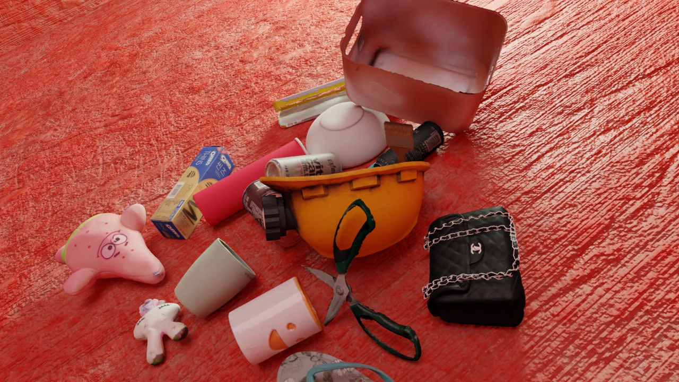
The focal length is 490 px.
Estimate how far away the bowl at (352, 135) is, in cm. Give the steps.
Opposite edges: (305, 137), (385, 137)
Actual span ≈ 15.7 cm
Span in pixels = 385 - 305 = 80 px
Depth = focal length × actual span / span in pixels = 490 × 15.7 / 80 = 96.2 cm
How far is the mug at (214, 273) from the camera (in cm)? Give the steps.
Opposite edges: (185, 307), (238, 255)
Actual span ≈ 11.8 cm
Span in pixels = √((238 - 185)² + (307 - 255)²) = 74 px
Depth = focal length × actual span / span in pixels = 490 × 11.8 / 74 = 78.1 cm
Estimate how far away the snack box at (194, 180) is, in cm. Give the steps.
Opposite edges: (224, 147), (163, 235)
Actual span ≈ 21.1 cm
Span in pixels = √((224 - 163)² + (235 - 147)²) = 107 px
Depth = focal length × actual span / span in pixels = 490 × 21.1 / 107 = 96.6 cm
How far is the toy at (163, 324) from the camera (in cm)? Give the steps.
Opposite edges: (156, 299), (156, 364)
Actual span ≈ 10.2 cm
Span in pixels = 364 - 299 = 65 px
Depth = focal length × actual span / span in pixels = 490 × 10.2 / 65 = 76.9 cm
